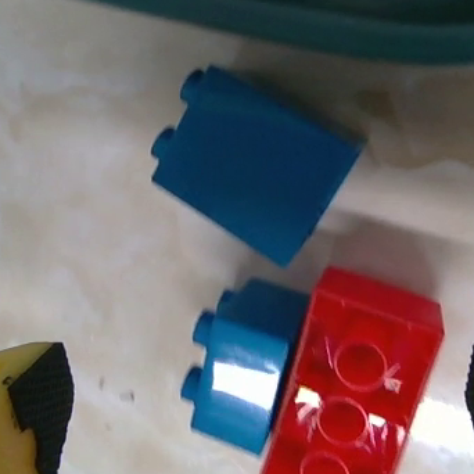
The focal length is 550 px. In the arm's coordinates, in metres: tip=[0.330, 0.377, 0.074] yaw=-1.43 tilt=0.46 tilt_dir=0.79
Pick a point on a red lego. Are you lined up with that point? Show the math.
Red lego: pixel (351, 402)
Spot straight below the gripper: (317, 296)
Gap right in the image ≈ 0.008 m
Gap up in the image ≈ -0.026 m
Image right, in the arm's axes = (cos(yaw), sin(yaw)) = (cos(-1.43), sin(-1.43)) = (0.140, -0.990)
Image up, in the arm's axes = (-sin(yaw), cos(yaw)) = (0.990, 0.140)
Move = gap right × image right + gap up × image up = 0.008 × (0.140, -0.990) + (-0.026) × (0.990, 0.140) = (-0.025, -0.012) m
New position = tip + move = (0.330, 0.377) + (-0.025, -0.012) = (0.305, 0.365) m
Distance to move = √((-0.025)² + (-0.012)²) = 0.028 m
Lined up (within 0.02 m)? 0.028 ≥ 0.02, so no
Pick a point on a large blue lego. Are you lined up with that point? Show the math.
Large blue lego: pixel (257, 162)
Spot straight below the gripper: (317, 296)
Gap right in the image ≈ -0.011 m
Gap up in the image ≈ 0.033 m
Image right, in the arm's axes = (cos(yaw), sin(yaw)) = (cos(-1.43), sin(-1.43)) = (0.140, -0.990)
Image up, in the arm's axes = (-sin(yaw), cos(yaw)) = (0.990, 0.140)
Move = gap right × image right + gap up × image up = -0.011 × (0.140, -0.990) + 0.033 × (0.990, 0.140) = (0.031, 0.016) m
New position = tip + move = (0.330, 0.377) + (0.031, 0.016) = (0.361, 0.393) m
Distance to move = √(0.031² + 0.016²) = 0.035 m
Lined up (within 0.02 m)? 0.035 ≥ 0.02, so no
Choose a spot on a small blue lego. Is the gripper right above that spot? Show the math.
Small blue lego: pixel (246, 363)
Spot straight below the gripper: (317, 296)
Gap right in the image ≈ -0.015 m
Gap up in the image ≈ -0.015 m
Image right, in the arm's axes = (cos(yaw), sin(yaw)) = (cos(-1.43), sin(-1.43)) = (0.140, -0.990)
Image up, in the arm's axes = (-sin(yaw), cos(yaw)) = (0.990, 0.140)
Move = gap right × image right + gap up × image up = -0.015 × (0.140, -0.990) + (-0.015) × (0.990, 0.140) = (-0.017, 0.013) m
New position = tip + move = (0.330, 0.377) + (-0.017, 0.013) = (0.313, 0.390) m
Distance to move = √((-0.017)² + 0.013²) = 0.021 m
Lined up (within 0.02 m)? 0.021 ≥ 0.02, so no
